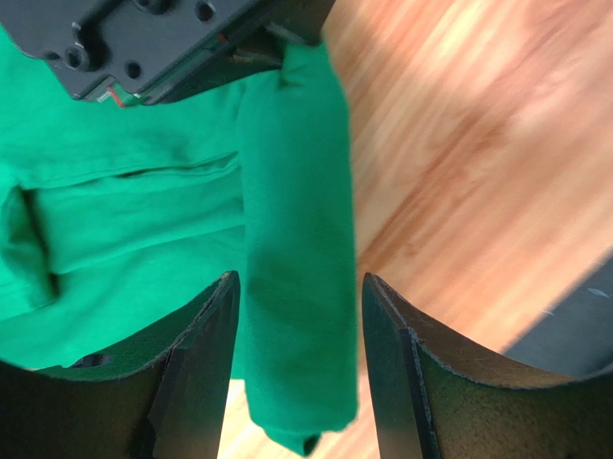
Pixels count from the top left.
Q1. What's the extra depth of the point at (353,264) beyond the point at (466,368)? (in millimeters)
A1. 90

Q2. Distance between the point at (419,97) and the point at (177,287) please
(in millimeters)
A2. 148

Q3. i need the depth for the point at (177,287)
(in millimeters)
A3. 215

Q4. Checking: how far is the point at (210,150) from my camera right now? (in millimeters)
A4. 196

